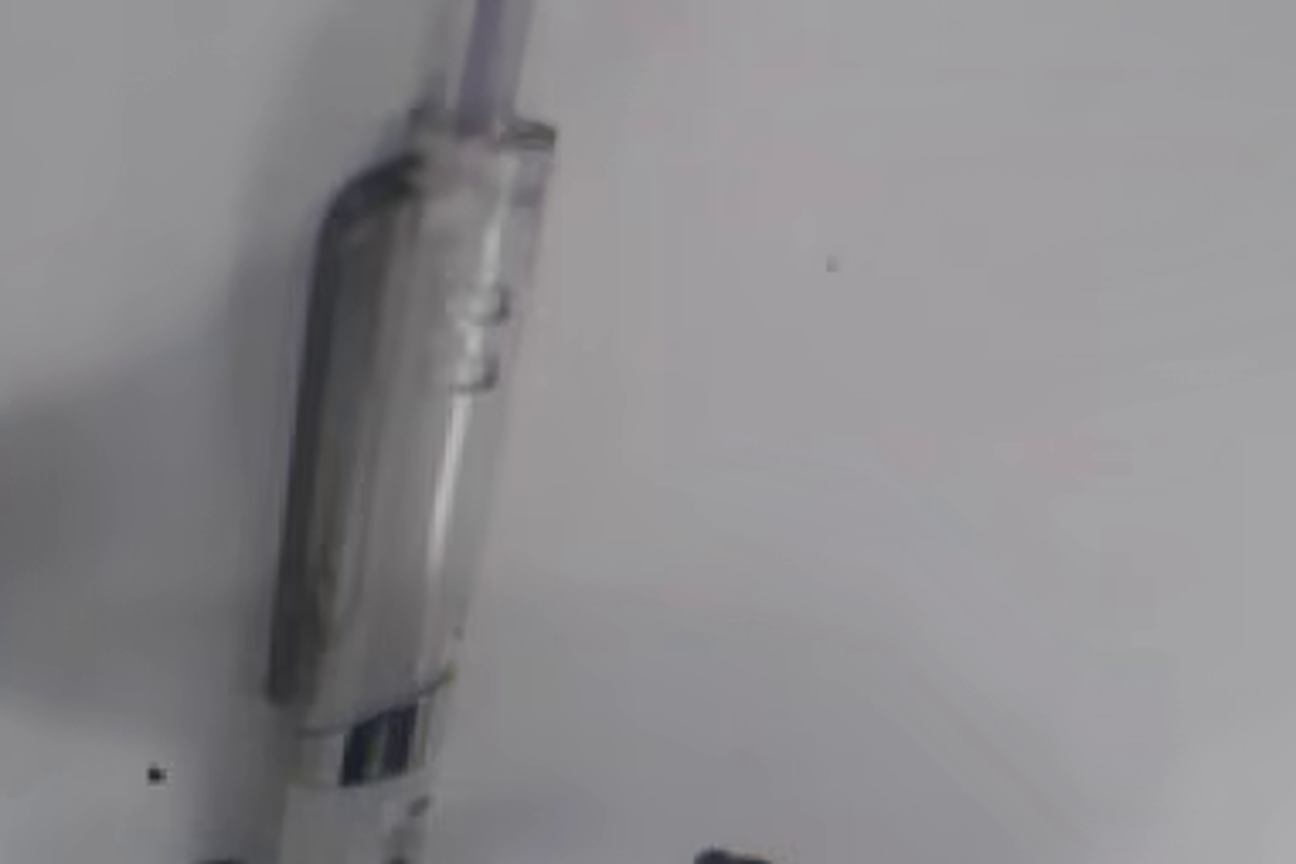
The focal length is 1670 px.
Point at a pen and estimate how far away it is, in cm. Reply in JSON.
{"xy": [426, 243], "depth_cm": 11.8}
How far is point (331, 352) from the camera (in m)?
0.12
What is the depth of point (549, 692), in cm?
13.7
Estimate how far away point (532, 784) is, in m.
0.14
